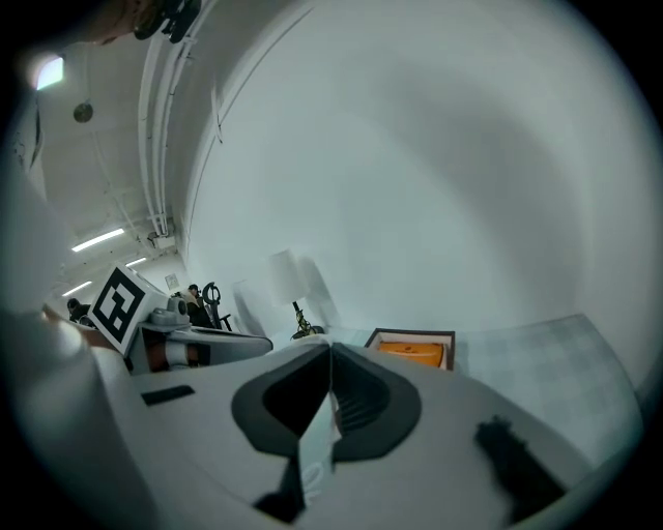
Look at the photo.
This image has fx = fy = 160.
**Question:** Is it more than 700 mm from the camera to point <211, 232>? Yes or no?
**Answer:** Yes

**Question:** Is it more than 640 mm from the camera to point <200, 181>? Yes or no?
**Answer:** Yes

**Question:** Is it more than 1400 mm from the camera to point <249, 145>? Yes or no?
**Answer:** No

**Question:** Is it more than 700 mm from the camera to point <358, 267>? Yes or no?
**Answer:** No

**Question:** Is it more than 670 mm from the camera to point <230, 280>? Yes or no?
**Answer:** Yes

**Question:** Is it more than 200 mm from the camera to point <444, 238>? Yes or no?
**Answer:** Yes

